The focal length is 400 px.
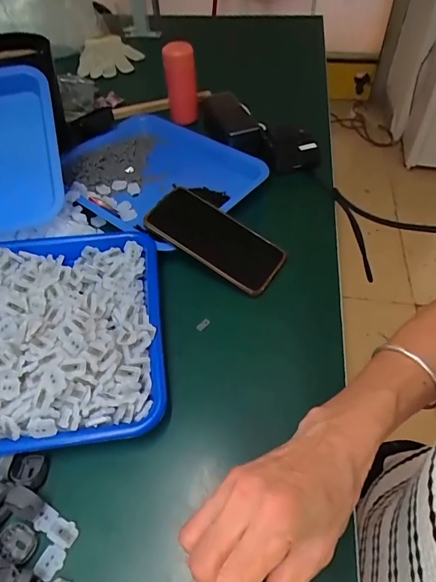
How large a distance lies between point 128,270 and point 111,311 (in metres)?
0.065

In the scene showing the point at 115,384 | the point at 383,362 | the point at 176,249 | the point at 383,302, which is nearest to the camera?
the point at 383,362

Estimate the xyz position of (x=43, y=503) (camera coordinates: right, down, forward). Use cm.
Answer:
(-14.2, 17.3, 32.7)

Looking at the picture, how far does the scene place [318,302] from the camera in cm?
46.1

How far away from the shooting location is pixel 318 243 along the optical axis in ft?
1.642

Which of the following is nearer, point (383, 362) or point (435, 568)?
point (435, 568)

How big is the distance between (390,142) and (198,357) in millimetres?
1876

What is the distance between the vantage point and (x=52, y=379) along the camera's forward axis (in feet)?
1.092

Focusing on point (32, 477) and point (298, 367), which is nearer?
point (32, 477)

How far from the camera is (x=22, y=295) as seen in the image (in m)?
0.424

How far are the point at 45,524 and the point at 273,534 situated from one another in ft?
0.671

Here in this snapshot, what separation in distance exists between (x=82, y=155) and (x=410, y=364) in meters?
0.544

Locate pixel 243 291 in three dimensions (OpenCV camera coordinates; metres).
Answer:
(0.029, 0.000, 0.457)

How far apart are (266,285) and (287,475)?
9.96 inches

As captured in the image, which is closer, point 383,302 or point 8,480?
point 8,480

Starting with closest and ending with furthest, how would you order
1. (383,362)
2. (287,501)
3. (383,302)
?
(287,501), (383,362), (383,302)

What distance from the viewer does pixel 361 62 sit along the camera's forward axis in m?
2.161

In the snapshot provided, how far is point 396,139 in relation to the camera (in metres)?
1.907

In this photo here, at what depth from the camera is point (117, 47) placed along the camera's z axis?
943mm

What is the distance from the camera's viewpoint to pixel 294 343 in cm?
44.6

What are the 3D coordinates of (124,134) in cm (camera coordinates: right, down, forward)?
(-15.2, -25.5, 65.8)

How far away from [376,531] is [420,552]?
9.8 centimetres

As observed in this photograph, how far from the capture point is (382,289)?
4.303ft
